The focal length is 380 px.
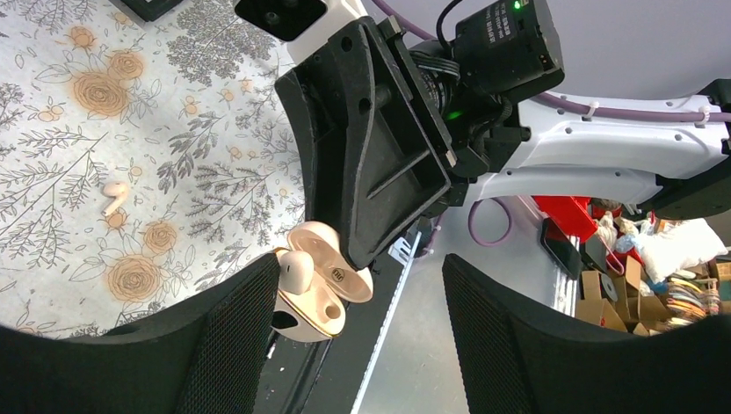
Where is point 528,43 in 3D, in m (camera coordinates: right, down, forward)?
(0.102, -0.102, 0.234)

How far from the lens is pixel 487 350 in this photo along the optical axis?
9.6 centimetres

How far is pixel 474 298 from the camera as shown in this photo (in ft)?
0.348

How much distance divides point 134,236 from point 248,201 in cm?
11.3

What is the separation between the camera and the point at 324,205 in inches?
7.82

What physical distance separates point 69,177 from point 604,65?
701 millimetres

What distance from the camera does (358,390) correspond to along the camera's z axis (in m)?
0.427

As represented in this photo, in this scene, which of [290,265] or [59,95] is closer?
[290,265]

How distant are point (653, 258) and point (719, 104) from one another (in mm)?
3281

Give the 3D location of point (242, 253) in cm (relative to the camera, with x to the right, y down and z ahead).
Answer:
(-12.7, 4.8, 38.9)

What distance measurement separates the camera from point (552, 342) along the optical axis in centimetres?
6.4

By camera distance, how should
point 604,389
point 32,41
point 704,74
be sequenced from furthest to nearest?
point 704,74 → point 32,41 → point 604,389

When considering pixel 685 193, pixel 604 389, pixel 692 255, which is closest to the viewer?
pixel 604 389

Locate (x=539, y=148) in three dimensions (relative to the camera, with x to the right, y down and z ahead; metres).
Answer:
(0.153, -0.051, 0.328)

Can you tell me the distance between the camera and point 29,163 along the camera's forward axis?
30.0 centimetres

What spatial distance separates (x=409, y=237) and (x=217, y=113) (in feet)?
0.984

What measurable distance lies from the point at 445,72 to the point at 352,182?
0.411ft

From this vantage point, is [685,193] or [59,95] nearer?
[59,95]

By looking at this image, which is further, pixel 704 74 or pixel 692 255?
pixel 692 255

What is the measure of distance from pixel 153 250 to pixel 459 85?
29.5 cm

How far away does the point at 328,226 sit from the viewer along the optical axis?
176 mm

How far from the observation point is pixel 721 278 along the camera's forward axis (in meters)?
3.097

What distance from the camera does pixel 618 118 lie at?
32.6 centimetres
